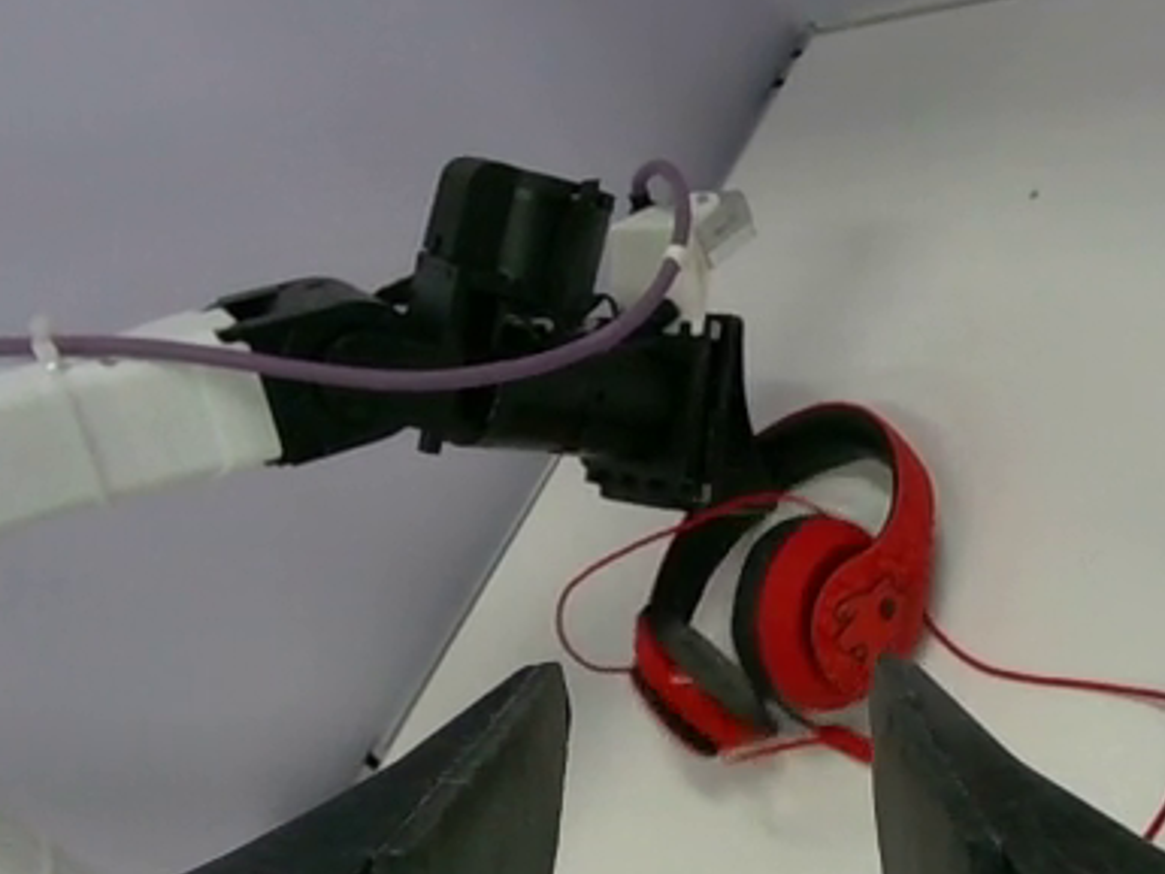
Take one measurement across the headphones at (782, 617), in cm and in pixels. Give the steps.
Actual size ~ 18.2 cm
Opposite edges: (728, 753), (865, 413)
Apparent size = sqrt((865 - 728)**2 + (753 - 413)**2) = 367 px
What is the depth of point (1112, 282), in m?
0.586
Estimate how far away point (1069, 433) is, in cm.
55.6
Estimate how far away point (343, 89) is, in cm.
76.4
